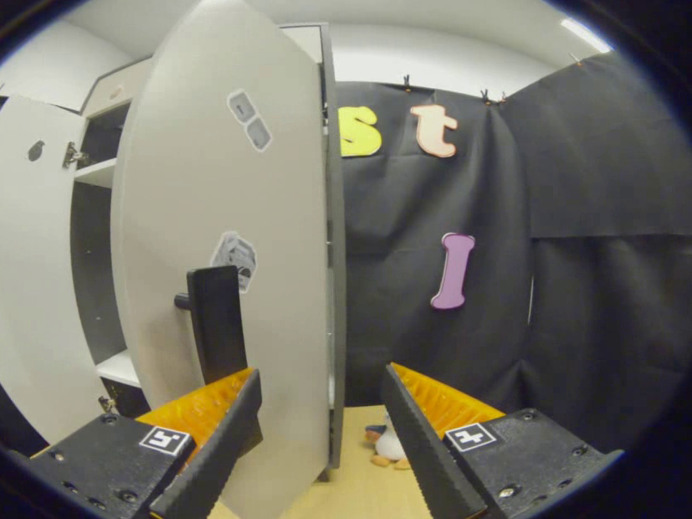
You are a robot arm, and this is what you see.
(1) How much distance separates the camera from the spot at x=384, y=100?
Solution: About 35.4 inches
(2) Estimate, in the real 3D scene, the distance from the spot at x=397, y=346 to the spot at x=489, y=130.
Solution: About 42.3 inches
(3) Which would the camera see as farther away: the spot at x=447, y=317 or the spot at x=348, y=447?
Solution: The spot at x=447, y=317
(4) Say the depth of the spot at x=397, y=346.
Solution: About 38.1 inches
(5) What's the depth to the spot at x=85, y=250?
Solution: About 13.3 inches
